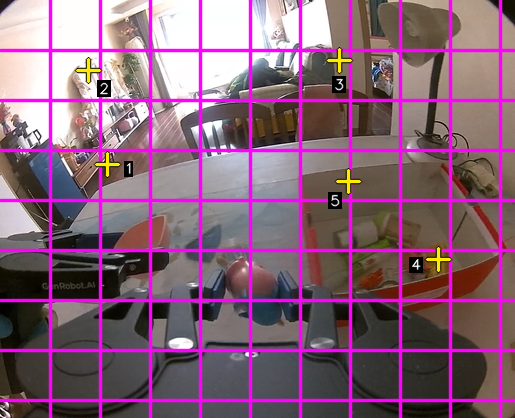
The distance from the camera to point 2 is 237 centimeters.
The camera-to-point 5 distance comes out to 37 centimeters.
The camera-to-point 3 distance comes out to 159 centimeters.
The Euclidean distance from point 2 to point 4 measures 405 centimeters.
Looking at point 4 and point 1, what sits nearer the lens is point 4.
